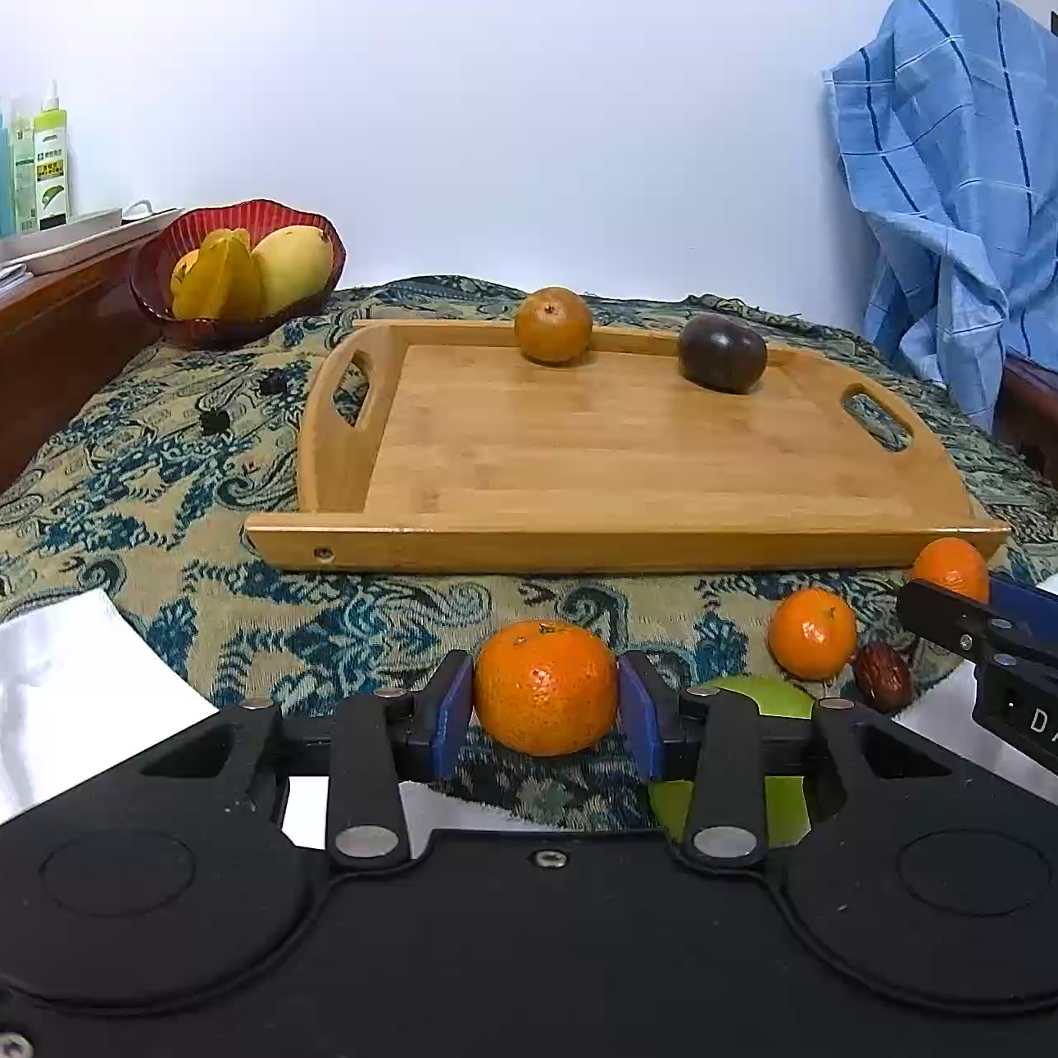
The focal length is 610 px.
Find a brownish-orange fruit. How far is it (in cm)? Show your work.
Pixel: (553, 324)
Endpoints: (514, 326), (592, 326)
Apparent size = 592 - 514 = 78 px
True size ≈ 5.4 cm
Depth = focal length * true size / apparent size = 610 * 5.4 / 78 = 42.2 cm
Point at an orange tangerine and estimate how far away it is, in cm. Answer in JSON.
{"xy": [545, 685], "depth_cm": 13.6}
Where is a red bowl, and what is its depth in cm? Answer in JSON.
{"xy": [225, 324], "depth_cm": 46.5}
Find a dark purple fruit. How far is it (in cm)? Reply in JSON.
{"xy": [721, 353], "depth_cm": 39.8}
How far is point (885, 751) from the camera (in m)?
0.08
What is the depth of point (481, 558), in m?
0.24
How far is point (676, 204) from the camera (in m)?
0.74
